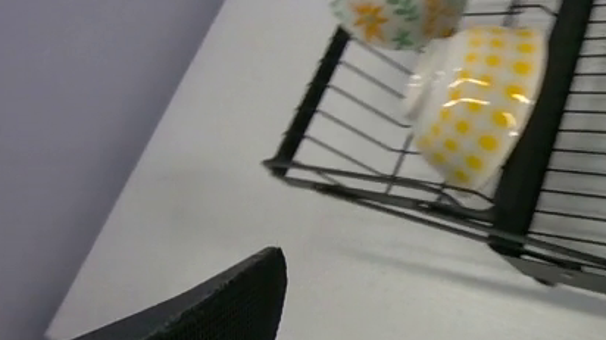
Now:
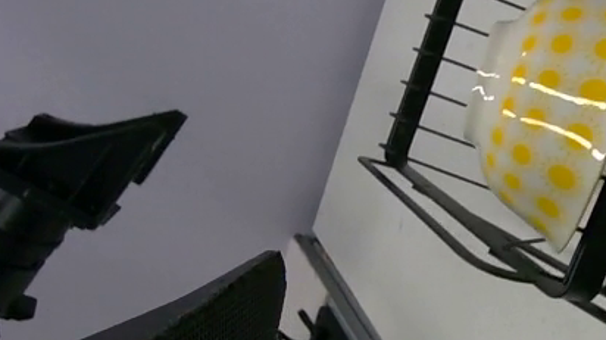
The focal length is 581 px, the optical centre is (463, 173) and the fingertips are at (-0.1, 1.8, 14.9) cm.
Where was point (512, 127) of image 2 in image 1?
[457, 109]
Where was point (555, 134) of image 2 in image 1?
[488, 115]
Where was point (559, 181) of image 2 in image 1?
[486, 145]
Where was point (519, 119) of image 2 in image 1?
[464, 104]
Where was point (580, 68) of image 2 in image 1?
[505, 77]
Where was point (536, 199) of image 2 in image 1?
[465, 157]
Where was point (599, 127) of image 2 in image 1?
[516, 113]
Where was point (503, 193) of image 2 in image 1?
[438, 154]
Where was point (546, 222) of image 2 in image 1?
[469, 173]
